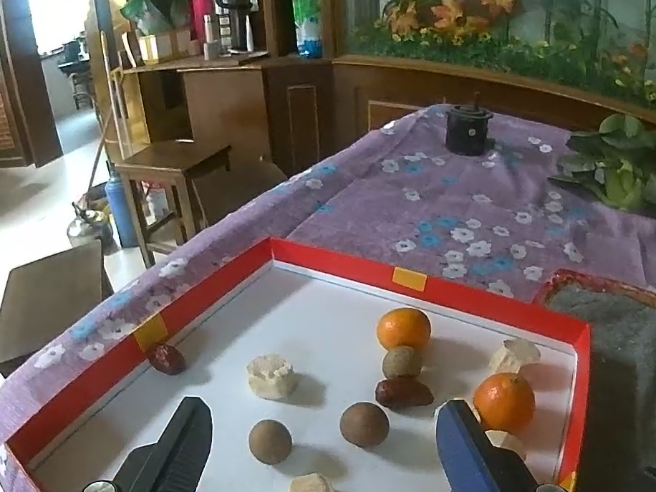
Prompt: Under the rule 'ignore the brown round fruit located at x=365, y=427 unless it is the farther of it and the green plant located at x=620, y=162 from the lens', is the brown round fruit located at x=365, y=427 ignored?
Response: yes

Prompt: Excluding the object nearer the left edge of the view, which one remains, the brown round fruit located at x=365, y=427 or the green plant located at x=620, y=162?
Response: the green plant

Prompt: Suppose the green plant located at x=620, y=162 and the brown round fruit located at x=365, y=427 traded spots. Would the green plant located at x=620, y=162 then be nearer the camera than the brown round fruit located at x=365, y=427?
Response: yes

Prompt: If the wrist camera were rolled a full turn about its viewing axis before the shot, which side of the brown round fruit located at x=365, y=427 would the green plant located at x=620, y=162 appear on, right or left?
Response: right

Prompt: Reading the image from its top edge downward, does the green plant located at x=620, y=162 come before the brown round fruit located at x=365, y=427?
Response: yes

